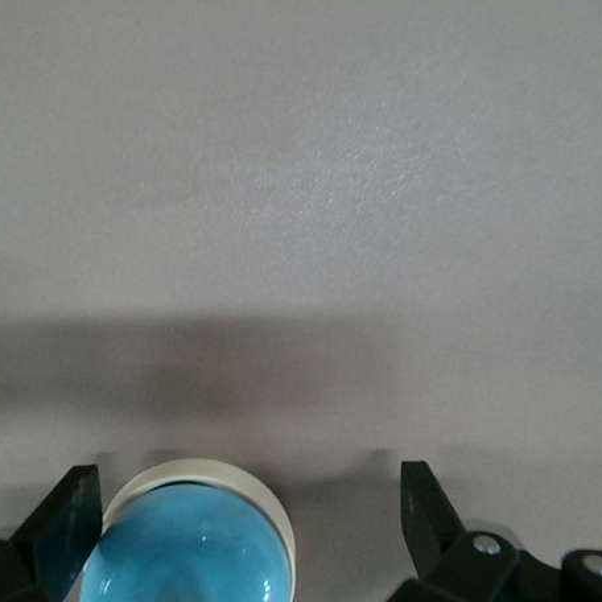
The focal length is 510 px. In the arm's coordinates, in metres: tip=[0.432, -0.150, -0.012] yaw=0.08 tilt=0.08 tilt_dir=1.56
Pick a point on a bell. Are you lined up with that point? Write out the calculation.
Bell: at (196, 549)
Spot straight below the gripper: (250, 473)
Gap right in the image ≈ -0.013 m
Gap up in the image ≈ -0.007 m
Image right, in the arm's axes = (cos(yaw), sin(yaw)) = (cos(0.08), sin(0.08)) = (0.997, 0.080)
Image up, in the arm's axes = (-sin(yaw), cos(yaw)) = (-0.080, 0.997)
Move = gap right × image right + gap up × image up = -0.013 × (0.997, 0.080) + (-0.007) × (-0.080, 0.997) = (-0.012, -0.008) m
Target = tip + move = (0.432, -0.150) + (-0.012, -0.008) = (0.420, -0.158) m
Length of the move = √((-0.012)² + (-0.008)²) = 0.014 m
Lined up (within 0.02 m)? 0.014 < 0.02, so yes
